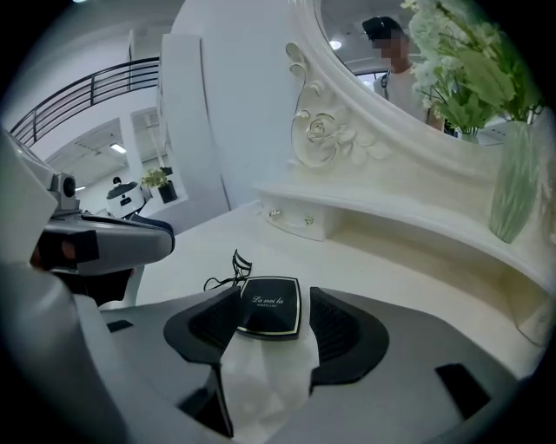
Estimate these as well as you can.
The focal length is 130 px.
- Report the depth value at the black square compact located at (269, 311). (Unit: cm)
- 11.3 centimetres or so.
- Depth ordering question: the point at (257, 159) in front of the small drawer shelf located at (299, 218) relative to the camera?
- No.
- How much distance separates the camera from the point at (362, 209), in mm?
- Close to 136 millimetres.
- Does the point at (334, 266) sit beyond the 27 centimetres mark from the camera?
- No.
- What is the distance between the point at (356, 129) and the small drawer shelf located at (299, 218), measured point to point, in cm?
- Best guess: 19.8 centimetres.
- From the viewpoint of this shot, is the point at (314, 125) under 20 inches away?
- Yes.
